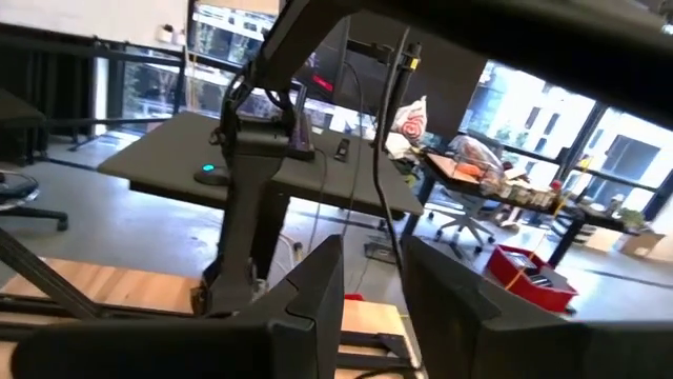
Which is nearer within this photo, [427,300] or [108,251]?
[427,300]

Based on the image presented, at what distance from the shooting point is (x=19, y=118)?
4.898 feet

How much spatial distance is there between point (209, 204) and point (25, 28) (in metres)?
2.103

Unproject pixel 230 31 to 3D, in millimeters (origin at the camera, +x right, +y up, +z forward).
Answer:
(-961, 1370, 2897)

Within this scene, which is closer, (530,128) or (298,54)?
(298,54)

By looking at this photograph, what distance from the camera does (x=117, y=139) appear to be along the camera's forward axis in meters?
2.954

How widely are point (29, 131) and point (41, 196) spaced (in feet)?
1.672

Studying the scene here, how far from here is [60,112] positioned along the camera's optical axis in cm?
238.0

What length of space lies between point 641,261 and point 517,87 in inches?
107.41

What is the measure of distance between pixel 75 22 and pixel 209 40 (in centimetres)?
98.9

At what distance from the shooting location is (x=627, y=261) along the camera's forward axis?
12.929 feet

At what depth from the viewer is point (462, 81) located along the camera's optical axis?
3.239 metres

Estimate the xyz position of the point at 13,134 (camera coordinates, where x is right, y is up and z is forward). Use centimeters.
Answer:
(-206.1, 35.3, 210.2)

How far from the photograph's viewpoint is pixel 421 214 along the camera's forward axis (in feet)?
2.907

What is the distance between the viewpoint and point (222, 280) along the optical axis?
20.16 inches

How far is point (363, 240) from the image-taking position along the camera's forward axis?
275.2 cm

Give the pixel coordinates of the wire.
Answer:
(376,156)

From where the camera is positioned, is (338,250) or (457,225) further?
(457,225)
